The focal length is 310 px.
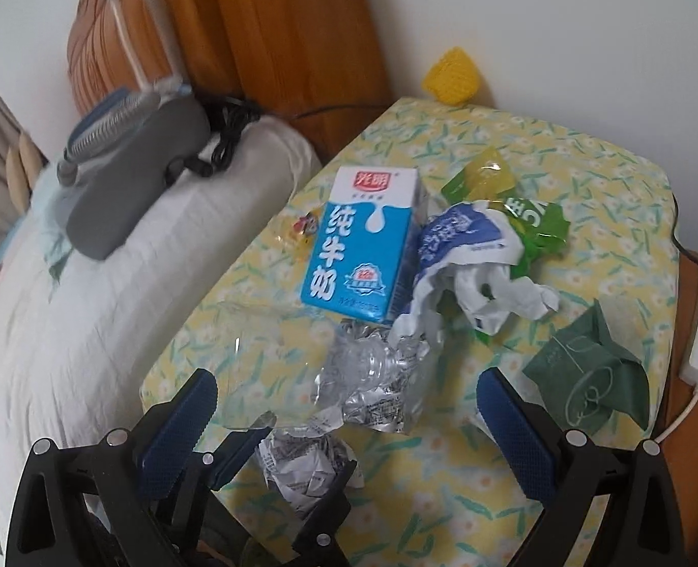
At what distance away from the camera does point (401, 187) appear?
199mm

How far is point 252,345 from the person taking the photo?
249 millimetres

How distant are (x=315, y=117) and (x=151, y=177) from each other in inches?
8.85

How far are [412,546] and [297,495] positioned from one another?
83 millimetres

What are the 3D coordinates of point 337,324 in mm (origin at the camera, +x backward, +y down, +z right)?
(-240, 31, -9)

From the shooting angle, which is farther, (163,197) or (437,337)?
(163,197)

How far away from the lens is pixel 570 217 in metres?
0.227

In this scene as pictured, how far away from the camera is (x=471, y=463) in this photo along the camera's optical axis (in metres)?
0.161

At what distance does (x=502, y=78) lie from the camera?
0.311 m

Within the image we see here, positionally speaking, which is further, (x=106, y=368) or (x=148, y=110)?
(x=106, y=368)

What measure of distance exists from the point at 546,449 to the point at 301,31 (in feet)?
1.287

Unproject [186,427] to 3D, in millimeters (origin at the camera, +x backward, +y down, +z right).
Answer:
(-77, 43, -48)

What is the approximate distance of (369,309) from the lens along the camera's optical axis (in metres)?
0.192

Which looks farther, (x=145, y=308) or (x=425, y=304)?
(x=145, y=308)

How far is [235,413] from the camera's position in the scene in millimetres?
220

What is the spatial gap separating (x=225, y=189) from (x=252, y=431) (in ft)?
0.852

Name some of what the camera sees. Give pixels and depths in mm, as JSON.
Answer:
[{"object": "blue milk carton", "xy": [368, 249], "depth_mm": 200}, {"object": "dark green bag", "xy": [591, 371], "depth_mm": 112}]

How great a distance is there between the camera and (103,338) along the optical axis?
9.96 inches
